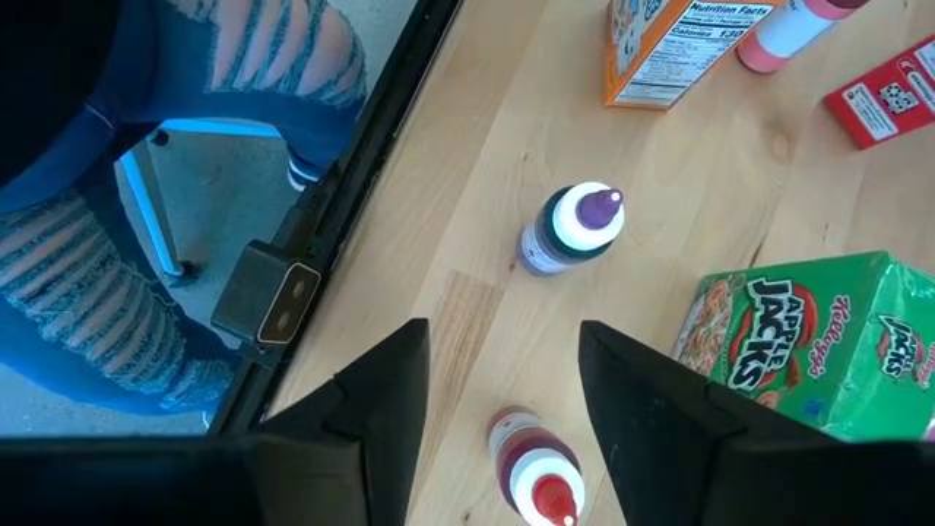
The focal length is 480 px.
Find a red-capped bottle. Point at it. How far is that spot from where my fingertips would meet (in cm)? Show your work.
Where the fingertips would meet: pixel (511, 341), depth ≈ 10.9 cm
Red-capped bottle: pixel (541, 479), depth ≈ 17.9 cm
Forward = object depth − fingertip depth = 17.9 − 10.9 = 7.0 cm
Right of the fingertips ≈ 1.8 cm
Down from the fingertips ≈ 6.5 cm
Distance = √(forward² + right² + down²) = √(7.0² + 1.8² + 6.5²) = 9.7 cm
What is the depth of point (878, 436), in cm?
16.2
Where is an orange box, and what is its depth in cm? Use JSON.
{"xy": [669, 35], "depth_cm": 22.6}
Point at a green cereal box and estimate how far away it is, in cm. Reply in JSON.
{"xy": [810, 330], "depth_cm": 19.2}
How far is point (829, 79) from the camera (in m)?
0.315
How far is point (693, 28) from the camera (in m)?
0.220
